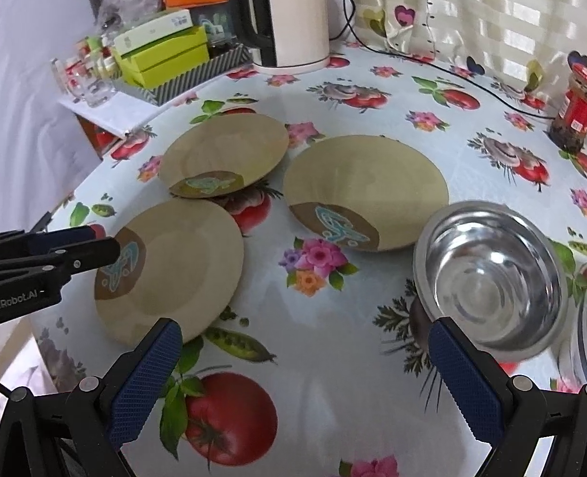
**Depth reading at point 178,105? Reply in plain English.**
Depth: 16.7 in.

**For this image, determine the depth of point 224,2. Reply in plain English.**
That's 18.3 in.

**Tell me the distance from the viewpoint to point 144,458. Reply in plain English.**
Approximately 5.9 in.

**Has point 238,52 got more than 40 in of space between it and the camera? Reply YES or NO.**
NO

